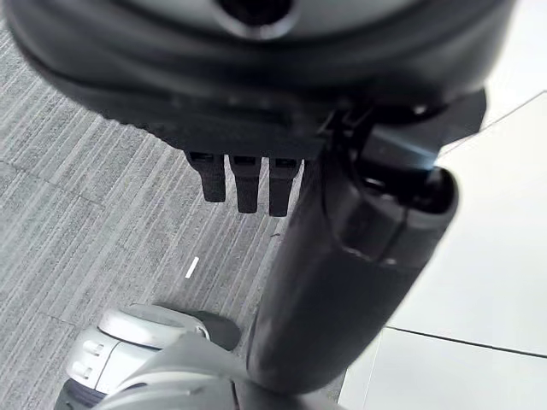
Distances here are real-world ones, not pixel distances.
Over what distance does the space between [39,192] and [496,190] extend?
88.9 centimetres

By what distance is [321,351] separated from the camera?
2.85 inches

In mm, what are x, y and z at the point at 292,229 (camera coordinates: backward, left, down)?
(-64, -2, 4)

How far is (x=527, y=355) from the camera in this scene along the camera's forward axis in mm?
285

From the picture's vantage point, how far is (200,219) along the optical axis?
2.049 ft

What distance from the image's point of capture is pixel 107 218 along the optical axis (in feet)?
1.904

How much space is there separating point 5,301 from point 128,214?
0.271 m

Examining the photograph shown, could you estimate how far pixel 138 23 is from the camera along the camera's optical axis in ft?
0.131

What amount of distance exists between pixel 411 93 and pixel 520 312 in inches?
15.64

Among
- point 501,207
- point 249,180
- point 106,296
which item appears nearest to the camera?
point 249,180

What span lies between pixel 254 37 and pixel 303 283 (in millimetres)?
50

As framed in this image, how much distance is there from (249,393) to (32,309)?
0.645 metres

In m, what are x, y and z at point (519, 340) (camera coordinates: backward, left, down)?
(-0.300, -0.274, 0.148)

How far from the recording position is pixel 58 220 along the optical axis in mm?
558

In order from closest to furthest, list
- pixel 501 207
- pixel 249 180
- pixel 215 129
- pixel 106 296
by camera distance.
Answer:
pixel 215 129 < pixel 249 180 < pixel 501 207 < pixel 106 296

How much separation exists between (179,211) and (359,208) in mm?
628

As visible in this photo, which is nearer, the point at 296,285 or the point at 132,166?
the point at 296,285

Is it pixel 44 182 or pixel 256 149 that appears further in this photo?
pixel 44 182

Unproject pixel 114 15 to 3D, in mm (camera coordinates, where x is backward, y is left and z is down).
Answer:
(-40, 27, -31)

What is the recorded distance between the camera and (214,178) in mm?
139

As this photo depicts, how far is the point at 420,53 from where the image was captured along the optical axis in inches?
1.65

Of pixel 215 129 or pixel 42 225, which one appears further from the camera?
pixel 42 225

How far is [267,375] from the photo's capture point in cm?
8.5
